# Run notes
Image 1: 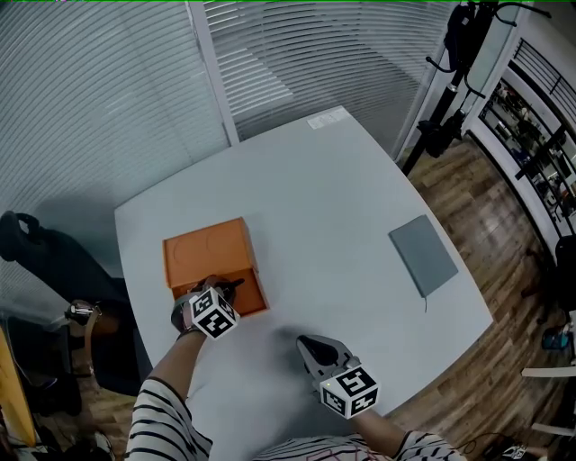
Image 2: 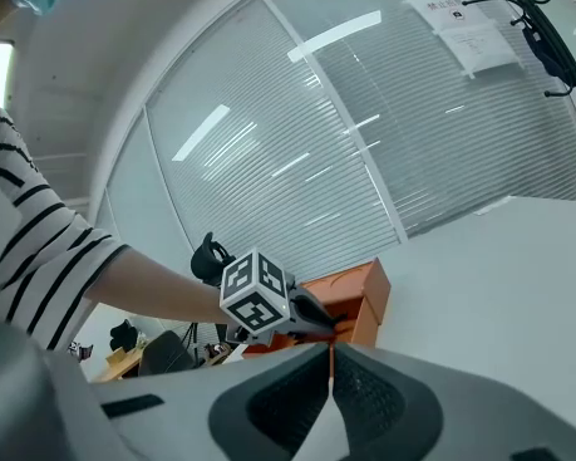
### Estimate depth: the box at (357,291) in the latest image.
About 31.4 centimetres

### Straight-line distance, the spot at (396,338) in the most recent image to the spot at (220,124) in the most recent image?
About 112.5 centimetres

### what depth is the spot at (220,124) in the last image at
About 92.6 centimetres

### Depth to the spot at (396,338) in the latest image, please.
About 22.7 centimetres

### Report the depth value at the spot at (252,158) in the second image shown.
About 87.9 centimetres

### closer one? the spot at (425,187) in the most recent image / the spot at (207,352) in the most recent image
The spot at (425,187) in the most recent image

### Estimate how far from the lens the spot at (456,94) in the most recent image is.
About 46.6 centimetres

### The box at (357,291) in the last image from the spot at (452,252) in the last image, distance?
About 28.7 centimetres

